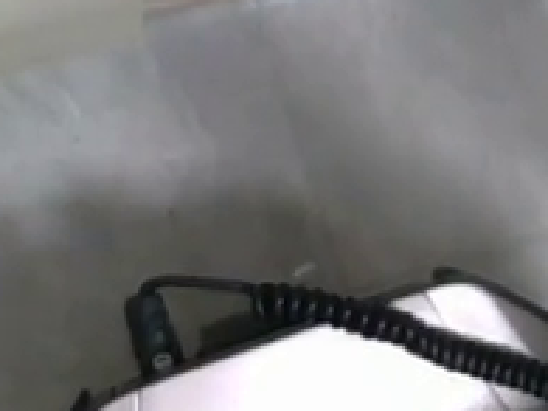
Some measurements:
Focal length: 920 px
[request] How far is it from the surface at (x=153, y=164) over to the surface at (x=66, y=187), in cm?
[reply] 7.3
[request] Estimate the distance between the camera and the surface at (x=293, y=192). In cm, please.
[reply] 77.3
[request] Checking: how far is the surface at (x=220, y=192) from my camera right now, in cm?
[reply] 76.1
[request] I'd like the distance from the camera to the surface at (x=372, y=243). In cm, please.
[reply] 78.2
[request] I need to know: is the surface at (x=226, y=387) over 90 cm from the camera? Answer yes or no.
[reply] No.
[request] So how far away from us is the surface at (x=153, y=164) in this picture, in cm?
[reply] 75.1
